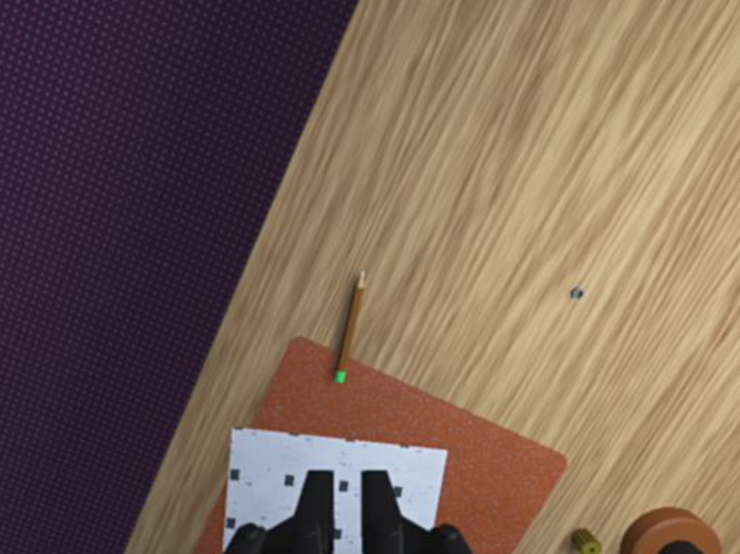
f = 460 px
Under 60 centimeters from my fingertips to the gear? (yes/no)
Yes.
camera image wise should i go up or down to be aiming at the point at <277, 206>
Shift up, then it points at the point at <277, 206>.
Compute the distance along the gripper's forward axis from the finger tips to the pencil.
Still 26 centimeters.
Relative to the hand, does the point at <677, 424> fall on the left or right?
Right, I think.
How far off is the point at <685, 373> from the hand's fingertips?
Estimated at 43 centimeters.
